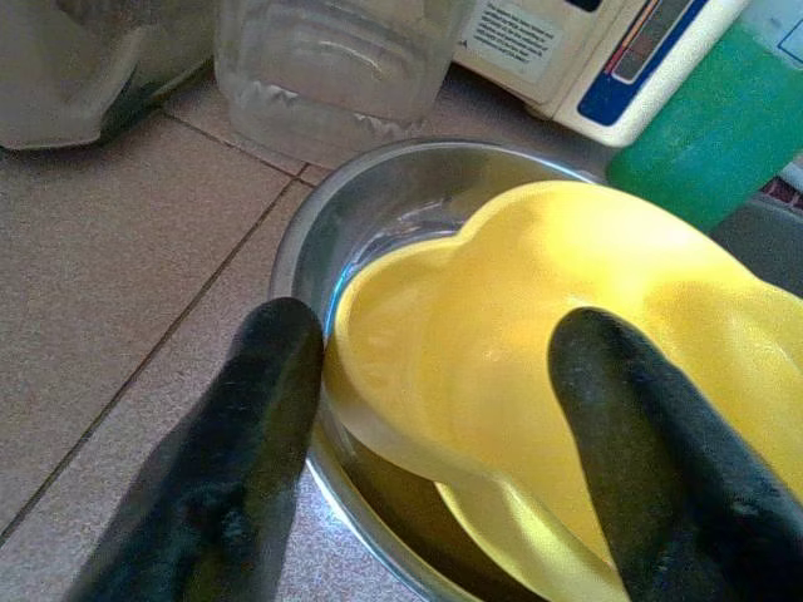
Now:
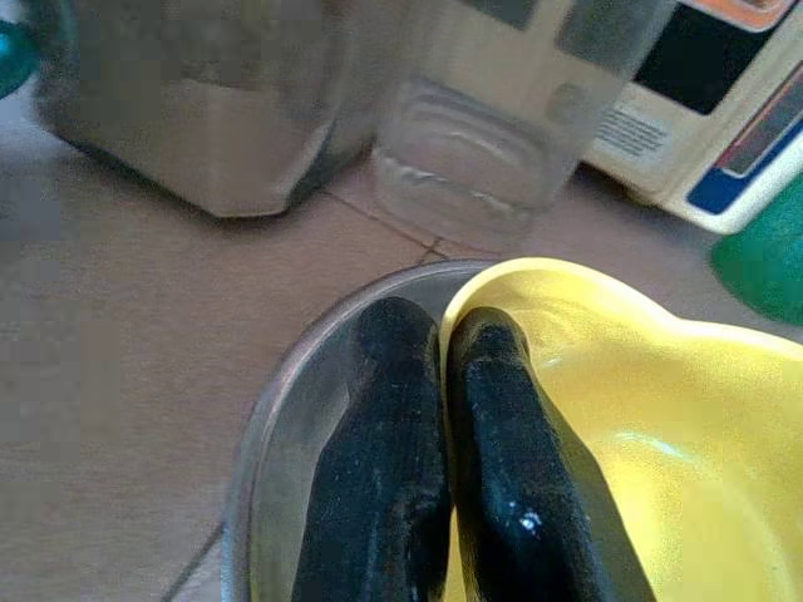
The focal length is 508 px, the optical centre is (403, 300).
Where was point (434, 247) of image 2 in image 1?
[300, 175]
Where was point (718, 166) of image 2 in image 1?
[607, 70]
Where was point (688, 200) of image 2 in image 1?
[579, 110]
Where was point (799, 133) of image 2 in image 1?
[685, 31]
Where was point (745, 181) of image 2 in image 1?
[635, 87]
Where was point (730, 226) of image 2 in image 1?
[624, 138]
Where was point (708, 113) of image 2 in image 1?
[592, 10]
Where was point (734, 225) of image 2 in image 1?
[627, 136]
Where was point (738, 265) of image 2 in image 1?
[632, 179]
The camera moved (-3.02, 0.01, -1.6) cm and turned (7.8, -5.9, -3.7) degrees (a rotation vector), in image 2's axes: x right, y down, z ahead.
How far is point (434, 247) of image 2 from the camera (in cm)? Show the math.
Same point in image 1: (300, 175)
Lens distortion: small
Corrected for the turn = (300, 175) rotated by (-7.8, 5.9, 3.7) degrees = (361, 243)
Parallax in x = 361 - 434 = -73 px
Pixels from centre = 361 - 403 = -42 px
Depth = (focal length × move right - pixels from centre × move ahead) / parallax = (508 × (-3.02) - (-42) × (-1.6)) / (-73) = (-1534.16 - 67.2) / (-73) = -1601.36 / (-73) = 21.9 cm
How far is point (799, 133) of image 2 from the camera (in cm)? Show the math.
Same point in image 1: (685, 31)
Lens distortion: small
Corrected for the turn = (685, 31) rotated by (-7.8, 5.9, 3.7) degrees = (753, 120)
Parallax in x = 753 - 799 = -46 px
Pixels from centre = 753 - 403 = 350 px
Depth = (focal length × move right - pixels from centre × move ahead) / parallax = (508 × (-3.02) - 350 × (-1.6)) / (-46) = (-1534.16 - (-560)) / (-46) = -974.16 / (-46) = 21.2 cm
